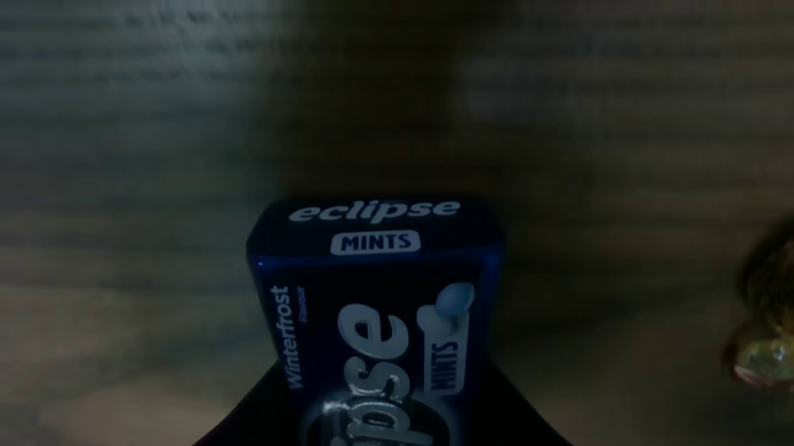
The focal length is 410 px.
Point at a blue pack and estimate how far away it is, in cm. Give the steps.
Pixel: (376, 268)
Edges: (268, 321), (488, 321)
Apparent span = 488 - 268 = 220 px
True span ~ 3.5 cm
Depth = focal length * true span / apparent span = 410 * 3.5 / 220 = 6.5 cm
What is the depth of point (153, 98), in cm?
6.9
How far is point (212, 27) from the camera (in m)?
0.07
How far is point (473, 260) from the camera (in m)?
0.06
